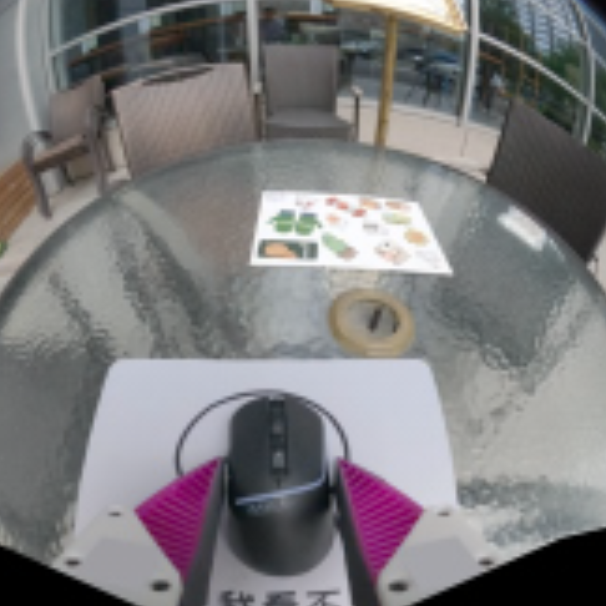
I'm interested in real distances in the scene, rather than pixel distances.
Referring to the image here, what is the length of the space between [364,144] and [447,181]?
182 mm

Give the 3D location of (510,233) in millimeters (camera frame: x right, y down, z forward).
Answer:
(315, -112, 413)

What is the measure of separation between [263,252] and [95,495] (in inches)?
11.02

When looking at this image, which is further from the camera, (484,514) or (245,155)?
(245,155)

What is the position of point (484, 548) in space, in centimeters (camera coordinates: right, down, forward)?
(5.7, 6.9, 6.3)

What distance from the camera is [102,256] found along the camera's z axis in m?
0.347

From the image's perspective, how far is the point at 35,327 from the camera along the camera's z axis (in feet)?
0.886

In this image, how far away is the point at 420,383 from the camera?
0.242 meters

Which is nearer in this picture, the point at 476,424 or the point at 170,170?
the point at 476,424

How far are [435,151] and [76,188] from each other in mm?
3184

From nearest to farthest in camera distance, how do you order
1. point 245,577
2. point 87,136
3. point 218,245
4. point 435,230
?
1. point 245,577
2. point 218,245
3. point 435,230
4. point 87,136

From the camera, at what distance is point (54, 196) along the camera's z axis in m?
2.205

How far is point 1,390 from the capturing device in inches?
8.37

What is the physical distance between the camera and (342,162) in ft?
1.685

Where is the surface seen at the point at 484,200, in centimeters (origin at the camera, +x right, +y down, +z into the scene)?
(31.1, -18.1, 47.5)

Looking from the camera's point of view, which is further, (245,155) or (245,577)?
(245,155)

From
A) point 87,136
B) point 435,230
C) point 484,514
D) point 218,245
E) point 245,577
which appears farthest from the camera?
point 87,136

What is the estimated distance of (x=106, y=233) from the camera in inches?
14.93

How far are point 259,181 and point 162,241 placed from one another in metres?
0.177

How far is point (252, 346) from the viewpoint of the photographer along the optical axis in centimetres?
26.3

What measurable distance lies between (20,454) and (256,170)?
19.32 inches

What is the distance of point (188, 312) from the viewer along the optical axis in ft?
0.942

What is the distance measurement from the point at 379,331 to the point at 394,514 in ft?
0.619
